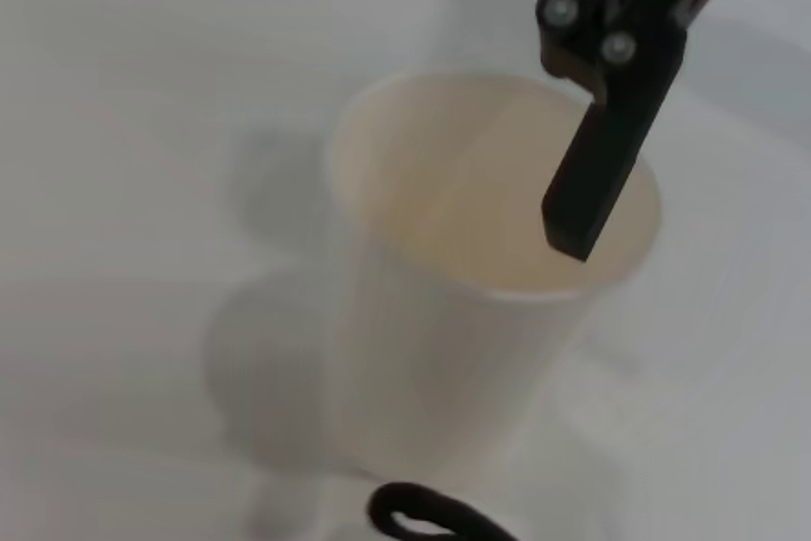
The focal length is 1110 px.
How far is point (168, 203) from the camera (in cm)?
32.3
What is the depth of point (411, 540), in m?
0.266
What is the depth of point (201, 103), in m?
0.353
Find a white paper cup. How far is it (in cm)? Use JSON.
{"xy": [461, 306], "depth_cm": 21.5}
